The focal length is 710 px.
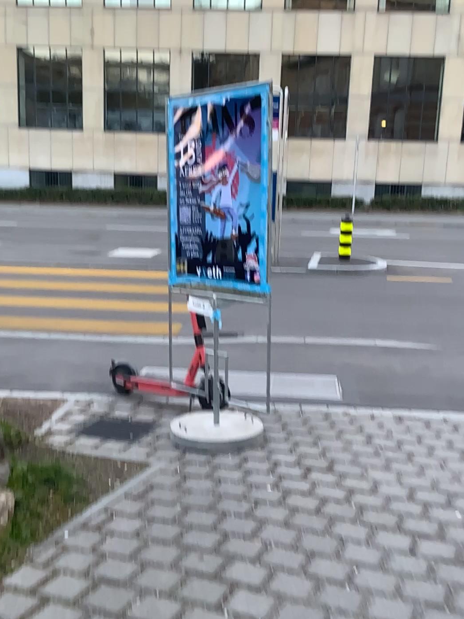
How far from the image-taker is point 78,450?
422cm

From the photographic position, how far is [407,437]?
15.7 feet

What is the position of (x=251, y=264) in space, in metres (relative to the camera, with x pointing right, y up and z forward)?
(0.12, 0.28, 4.35)

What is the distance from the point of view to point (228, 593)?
2.75 metres

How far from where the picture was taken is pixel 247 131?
4.24 metres

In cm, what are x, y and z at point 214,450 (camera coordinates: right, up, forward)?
(-11, -86, 434)

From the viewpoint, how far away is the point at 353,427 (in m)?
4.97

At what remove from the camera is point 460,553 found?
3.15m

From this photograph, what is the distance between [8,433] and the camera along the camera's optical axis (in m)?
3.74

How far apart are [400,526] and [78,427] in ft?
7.07

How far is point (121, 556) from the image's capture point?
3.01 metres

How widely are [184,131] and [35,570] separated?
9.42ft

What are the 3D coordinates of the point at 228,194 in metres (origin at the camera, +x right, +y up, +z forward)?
(-0.03, 0.72, 4.42)

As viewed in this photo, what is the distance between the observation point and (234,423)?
472 centimetres

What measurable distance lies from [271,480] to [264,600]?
47.7 inches

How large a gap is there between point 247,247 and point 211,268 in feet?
1.29
